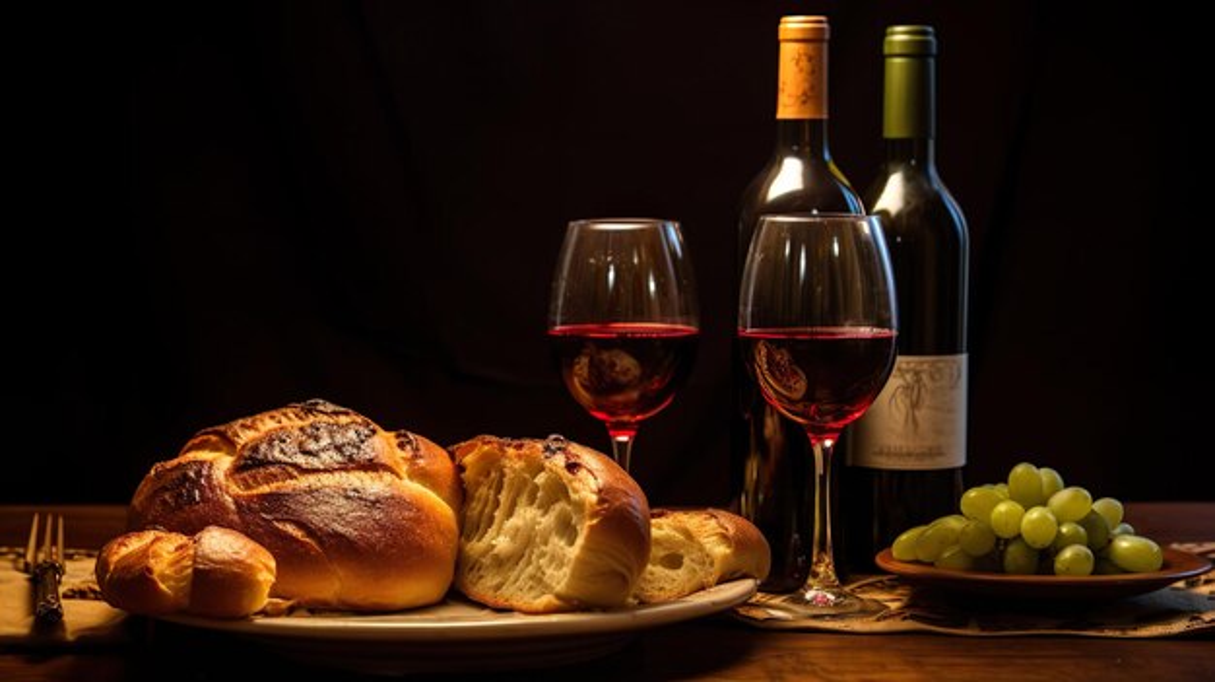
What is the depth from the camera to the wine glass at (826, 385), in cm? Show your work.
Opposite edges: (815, 213), (815, 616)
Actual span parallel to the image plane ≈ 21.9 cm
Span in the image = 616 - 213 = 403 px
Focal length ≈ 2910 px
Depth = focal length · actual span / span in the image = 2910 · 21.9 / 403 = 158.1 cm
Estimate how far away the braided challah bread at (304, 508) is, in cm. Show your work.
Opposite edges: (152, 466), (453, 581)
Actual span parallel to the image plane ≈ 16.7 cm
Span in the image = √((453 - 152)² + (581 - 466)²) = 322 px
Depth = focal length · actual span / span in the image = 2910 · 16.7 / 322 = 150.9 cm
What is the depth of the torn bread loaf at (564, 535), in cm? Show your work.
Opposite edges: (459, 523), (651, 523)
Actual span parallel to the image plane ≈ 10.0 cm
Span in the image = 651 - 459 = 192 px
Depth = focal length · actual span / span in the image = 2910 · 10.0 / 192 = 151.6 cm
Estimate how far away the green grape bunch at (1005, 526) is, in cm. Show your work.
Opposite edges: (883, 552), (1162, 560)
Actual span parallel to the image plane ≈ 15.4 cm
Span in the image = √((1162 - 883)² + (560 - 552)²) = 279 px
Depth = focal length · actual span / span in the image = 2910 · 15.4 / 279 = 160.6 cm
